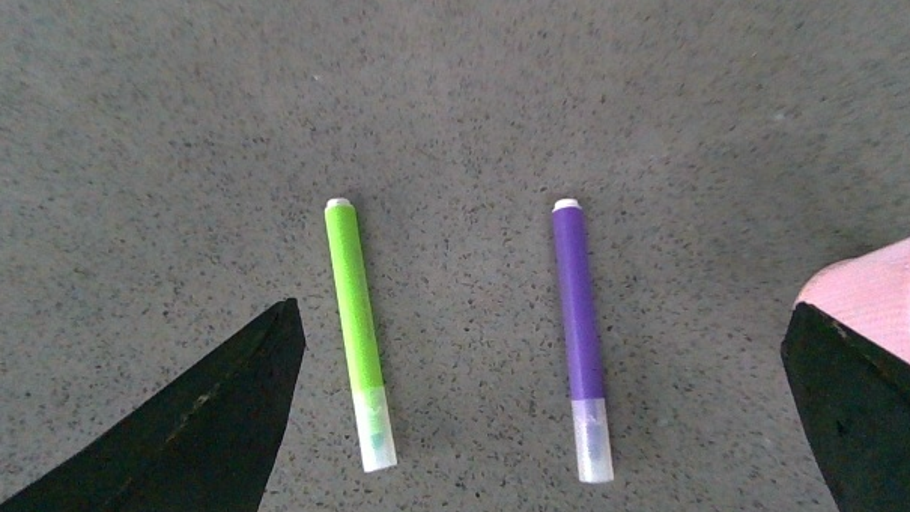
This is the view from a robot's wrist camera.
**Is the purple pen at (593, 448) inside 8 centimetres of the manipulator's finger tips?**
No

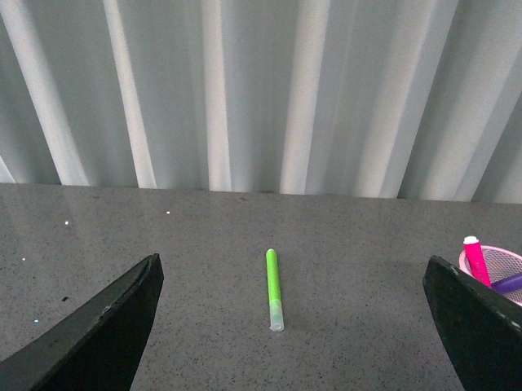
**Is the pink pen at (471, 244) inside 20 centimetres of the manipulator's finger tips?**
No

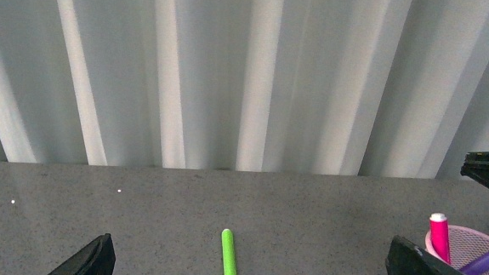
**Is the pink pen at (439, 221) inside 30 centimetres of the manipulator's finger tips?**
No

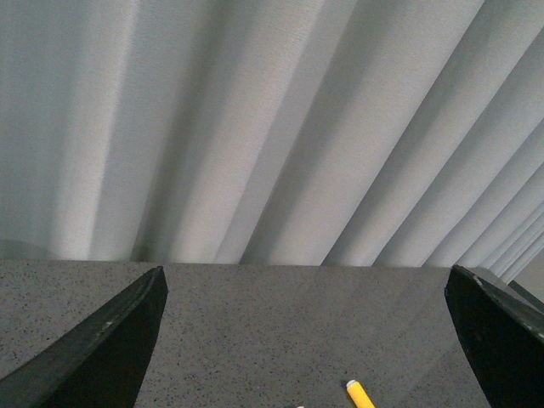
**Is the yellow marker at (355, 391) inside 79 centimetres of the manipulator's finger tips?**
Yes

